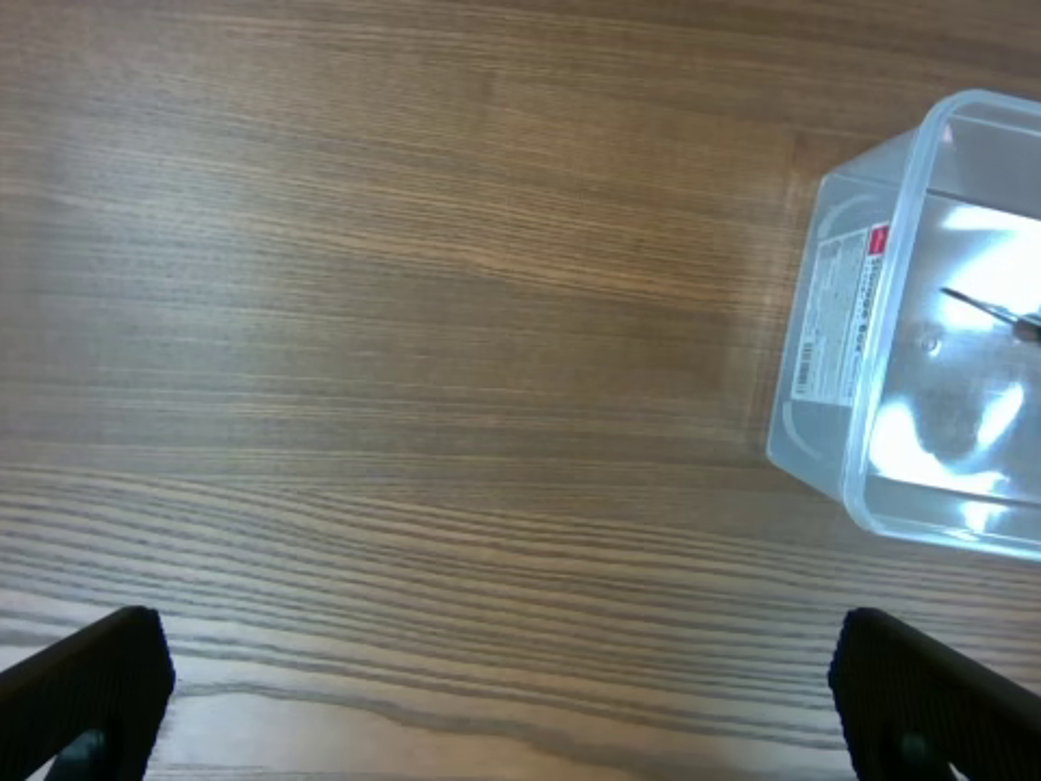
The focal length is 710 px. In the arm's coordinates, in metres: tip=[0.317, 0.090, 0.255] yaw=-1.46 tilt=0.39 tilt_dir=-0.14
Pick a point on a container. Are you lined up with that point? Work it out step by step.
Container: at (985, 445)
Where the gripper would land: (452, 415)
Gap right in the picture ≈ 0.307 m
Gap up in the picture ≈ -0.019 m
Picture right, in the arm's axes = (cos(yaw), sin(yaw)) = (cos(-1.46), sin(-1.46)) = (0.111, -0.994)
Picture up, in the arm's axes = (-sin(yaw), cos(yaw)) = (0.994, 0.111)
Move = gap right * picture right + gap up * picture up = 0.307 * (0.111, -0.994) + (-0.019) * (0.994, 0.111) = (0.015, -0.307) m
New position = tip + move = (0.317, 0.090) + (0.015, -0.307) = (0.332, -0.217) m
Distance to move = sqrt(0.015^2 + (-0.307)^2) = 0.307 m
Lined up (within 0.02 m)? 0.307 >= 0.02, so no
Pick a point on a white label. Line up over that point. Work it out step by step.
White label: at (849, 252)
Where the gripper would land: (452, 415)
Gap right in the picture ≈ 0.186 m
Gap up in the picture ≈ 0.082 m
Picture right, in the arm's axes = (cos(yaw), sin(yaw)) = (cos(-1.46), sin(-1.46)) = (0.111, -0.994)
Picture up, in the arm's axes = (-sin(yaw), cos(yaw)) = (0.994, 0.111)
Move = gap right * picture right + gap up * picture up = 0.186 * (0.111, -0.994) + 0.082 * (0.994, 0.111) = (0.102, -0.176) m
New position = tip + move = (0.317, 0.090) + (0.102, -0.176) = (0.419, -0.086) m
Distance to move = sqrt(0.102^2 + (-0.176)^2) = 0.203 m
Lined up before moving (within 0.02 m)? 0.203 >= 0.02, so no
